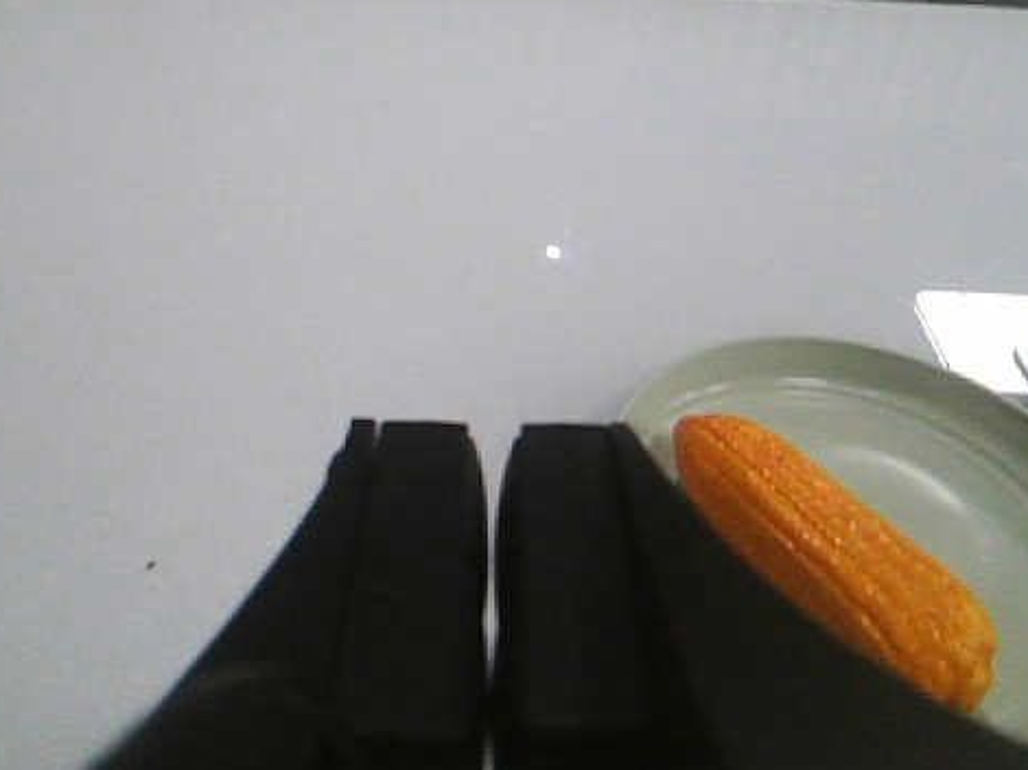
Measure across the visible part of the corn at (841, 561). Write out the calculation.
Real size ≈ 13.2 cm
Edge pixels: (676, 430), (990, 680)
Apparent size = √((990 - 676)² + (680 - 430)²) = 401 px
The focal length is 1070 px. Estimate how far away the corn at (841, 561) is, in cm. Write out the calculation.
Distance from the camera = focal length · real size / apparent size = 1070 · 13.2 / 401 = 35.2 cm
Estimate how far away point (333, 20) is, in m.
0.774
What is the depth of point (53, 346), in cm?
47.6
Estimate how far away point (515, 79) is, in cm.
71.8
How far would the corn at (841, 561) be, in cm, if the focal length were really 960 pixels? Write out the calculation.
Distance from the camera = focal length · real size / apparent size = 960 · 13.2 / 401 = 31.6 cm
